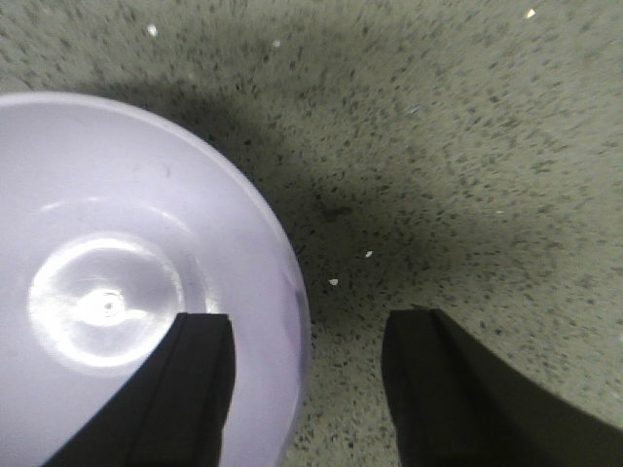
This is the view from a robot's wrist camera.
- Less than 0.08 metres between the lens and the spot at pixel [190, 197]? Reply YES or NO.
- NO.
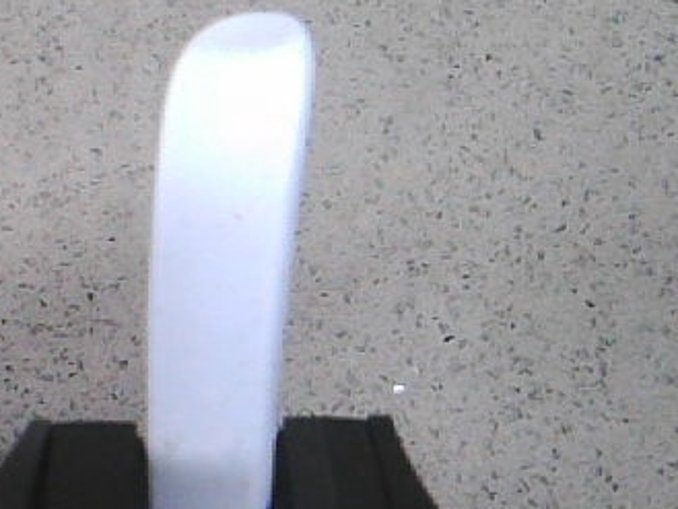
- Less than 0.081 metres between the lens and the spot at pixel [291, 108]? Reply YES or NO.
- NO.
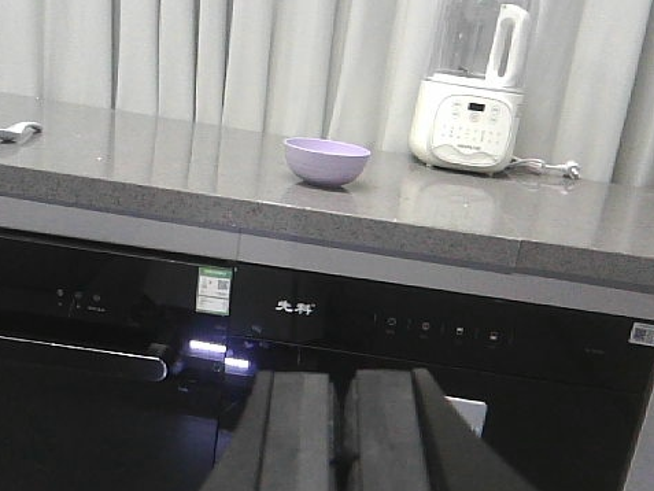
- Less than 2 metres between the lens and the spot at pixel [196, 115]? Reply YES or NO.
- YES.
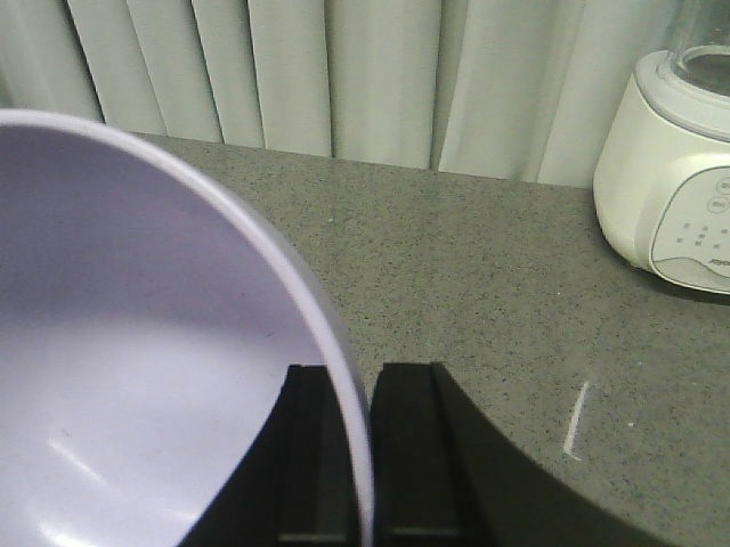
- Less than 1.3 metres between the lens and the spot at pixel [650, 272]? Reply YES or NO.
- YES.
